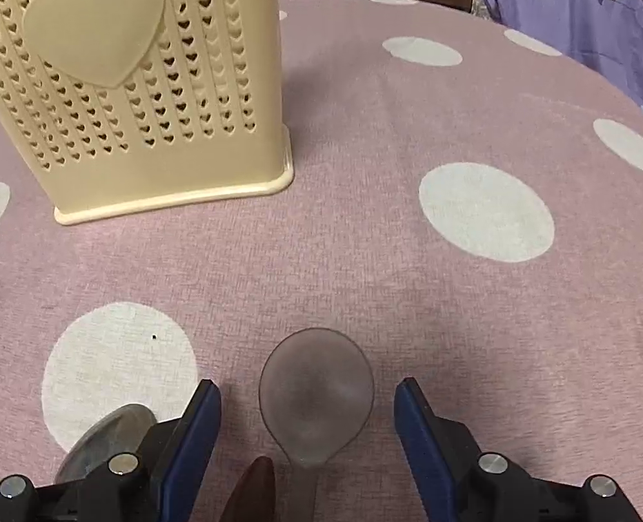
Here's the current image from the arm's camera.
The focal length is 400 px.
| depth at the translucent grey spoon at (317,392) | 4.7 inches |
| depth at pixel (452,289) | 6.1 inches |
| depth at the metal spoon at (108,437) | 4.3 inches |
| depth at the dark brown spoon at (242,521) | 3.7 inches |
